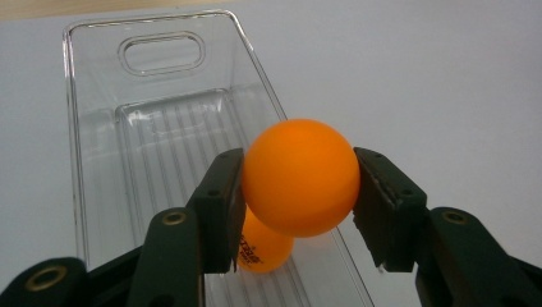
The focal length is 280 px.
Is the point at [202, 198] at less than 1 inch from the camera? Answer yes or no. No
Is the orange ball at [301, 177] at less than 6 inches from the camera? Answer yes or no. Yes
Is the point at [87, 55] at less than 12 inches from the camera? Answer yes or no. Yes
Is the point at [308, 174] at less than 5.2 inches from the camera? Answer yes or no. Yes
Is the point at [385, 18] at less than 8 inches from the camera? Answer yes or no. No
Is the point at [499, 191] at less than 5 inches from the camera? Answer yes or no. No
